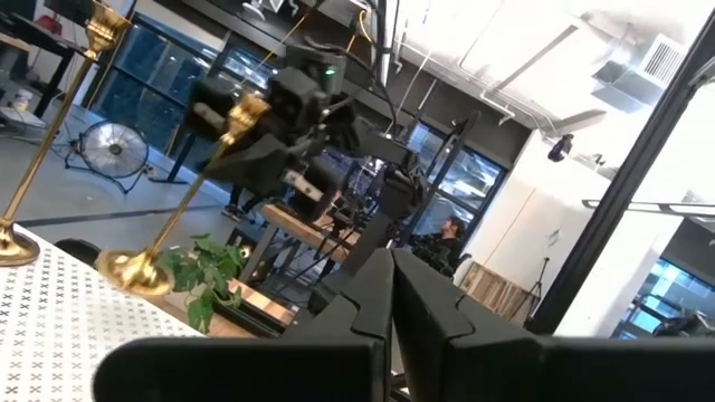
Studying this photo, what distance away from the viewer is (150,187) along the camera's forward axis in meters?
3.96

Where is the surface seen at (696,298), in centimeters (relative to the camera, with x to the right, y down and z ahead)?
(315.4, 88.6, 336.0)

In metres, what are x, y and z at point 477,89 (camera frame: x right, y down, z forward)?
(1.129, -1.101, 3.472)

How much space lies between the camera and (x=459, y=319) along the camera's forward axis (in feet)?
0.21

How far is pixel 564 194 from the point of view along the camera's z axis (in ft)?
11.14

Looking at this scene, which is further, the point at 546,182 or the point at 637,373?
the point at 546,182

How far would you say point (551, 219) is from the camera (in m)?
3.41

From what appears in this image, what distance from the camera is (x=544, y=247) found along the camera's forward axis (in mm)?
3424

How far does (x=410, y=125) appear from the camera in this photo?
3.63m

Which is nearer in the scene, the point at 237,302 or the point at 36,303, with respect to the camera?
the point at 36,303

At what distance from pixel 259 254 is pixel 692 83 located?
1.80 meters

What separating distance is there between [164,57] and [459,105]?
10.019ft

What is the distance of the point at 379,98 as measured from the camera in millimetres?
3612

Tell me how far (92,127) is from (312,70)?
12.237 ft

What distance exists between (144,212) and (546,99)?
3.74 m

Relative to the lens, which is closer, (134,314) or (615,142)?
(134,314)

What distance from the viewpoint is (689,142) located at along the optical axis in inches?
102.27

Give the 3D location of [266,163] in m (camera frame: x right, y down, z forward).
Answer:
(-0.092, -0.040, 0.354)

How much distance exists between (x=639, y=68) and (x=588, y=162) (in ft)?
5.17

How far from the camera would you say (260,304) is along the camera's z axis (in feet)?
2.75

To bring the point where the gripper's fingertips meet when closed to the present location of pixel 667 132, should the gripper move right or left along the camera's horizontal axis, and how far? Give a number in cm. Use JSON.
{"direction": "right", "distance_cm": 48.6}

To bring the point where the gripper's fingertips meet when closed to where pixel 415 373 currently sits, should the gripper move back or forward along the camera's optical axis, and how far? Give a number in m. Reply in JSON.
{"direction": "back", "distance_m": 0.030}

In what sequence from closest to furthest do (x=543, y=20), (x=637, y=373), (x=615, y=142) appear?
(x=637, y=373)
(x=543, y=20)
(x=615, y=142)

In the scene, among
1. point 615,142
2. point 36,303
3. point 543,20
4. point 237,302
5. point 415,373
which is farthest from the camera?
point 615,142

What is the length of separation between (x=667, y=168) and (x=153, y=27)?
4.76 meters

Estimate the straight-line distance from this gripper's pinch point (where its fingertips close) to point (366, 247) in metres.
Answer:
0.62

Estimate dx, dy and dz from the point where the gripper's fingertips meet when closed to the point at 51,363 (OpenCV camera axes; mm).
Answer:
(-234, 97, 151)
